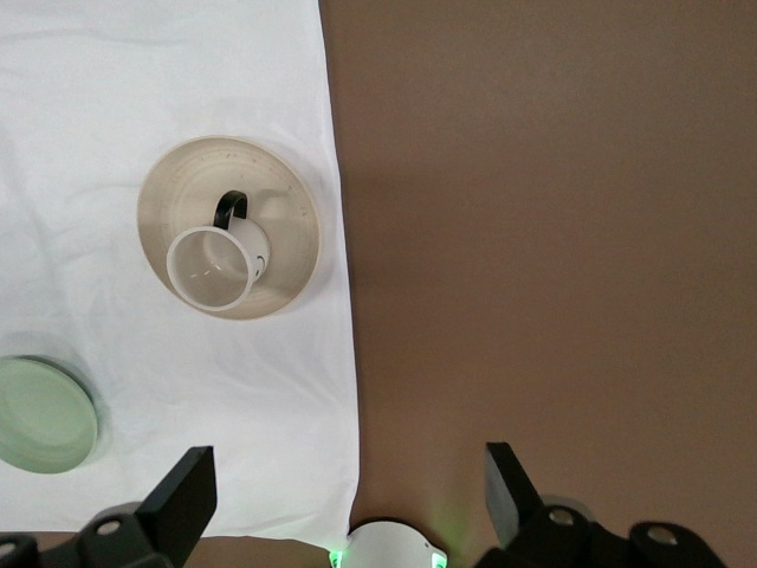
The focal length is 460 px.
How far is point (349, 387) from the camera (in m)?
0.638
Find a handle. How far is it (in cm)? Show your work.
Position in the image: (234, 200)
Edge pixels: (227, 228), (236, 190)
Apparent size = √((236 − 227)² + (228 − 190)²) = 39 px
True size ≈ 4.5 cm
Depth = focal length × true size ÷ apparent size = 460 × 4.5 ÷ 39 = 53.1 cm
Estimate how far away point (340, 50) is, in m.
0.503
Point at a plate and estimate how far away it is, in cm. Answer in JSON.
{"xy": [185, 186], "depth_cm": 56.2}
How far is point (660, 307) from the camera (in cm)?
56.8
